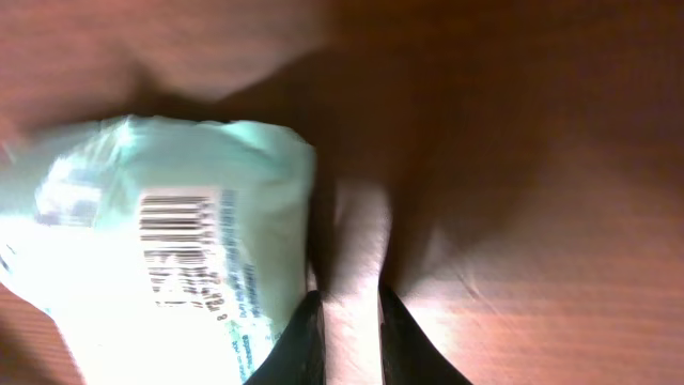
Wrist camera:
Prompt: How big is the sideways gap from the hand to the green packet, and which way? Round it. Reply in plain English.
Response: The left/right gap between the gripper fingers and the green packet measures 4 cm to the left.

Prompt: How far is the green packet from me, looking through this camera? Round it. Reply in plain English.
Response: Looking through the camera, the green packet is about 7 cm away.

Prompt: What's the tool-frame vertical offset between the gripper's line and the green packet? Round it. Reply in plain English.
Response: For the arm to point straight at the green packet, its up/down shift in the gripper's own frame is 4 cm up.

